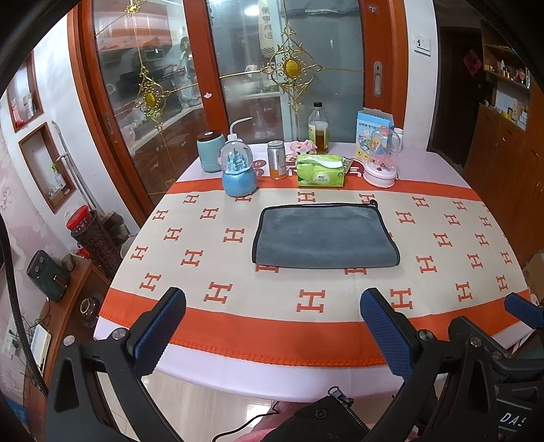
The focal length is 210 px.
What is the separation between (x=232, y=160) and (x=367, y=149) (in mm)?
489

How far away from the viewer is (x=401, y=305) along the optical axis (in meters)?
0.314

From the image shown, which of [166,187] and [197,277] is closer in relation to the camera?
[197,277]

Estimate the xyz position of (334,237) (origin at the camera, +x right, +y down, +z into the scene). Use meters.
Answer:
(0.137, 0.016, 0.434)

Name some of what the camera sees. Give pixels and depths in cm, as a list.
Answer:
- towel (323,238): 43.6 cm

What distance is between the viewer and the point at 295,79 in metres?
0.684

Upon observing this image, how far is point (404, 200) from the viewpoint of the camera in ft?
1.691

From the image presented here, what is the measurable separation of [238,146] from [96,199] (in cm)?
146.8

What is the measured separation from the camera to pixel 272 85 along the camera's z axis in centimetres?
72.5

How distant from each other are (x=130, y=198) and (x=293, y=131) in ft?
3.734

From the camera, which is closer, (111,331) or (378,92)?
(111,331)

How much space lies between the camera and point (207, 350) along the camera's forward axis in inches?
11.84

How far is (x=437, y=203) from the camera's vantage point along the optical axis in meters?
0.494

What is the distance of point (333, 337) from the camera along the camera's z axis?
0.299 metres

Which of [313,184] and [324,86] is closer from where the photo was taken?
[313,184]

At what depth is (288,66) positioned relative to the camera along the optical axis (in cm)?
64.5

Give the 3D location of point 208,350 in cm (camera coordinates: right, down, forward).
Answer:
(-10.5, 20.4, 30.1)

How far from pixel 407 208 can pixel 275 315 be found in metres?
0.451
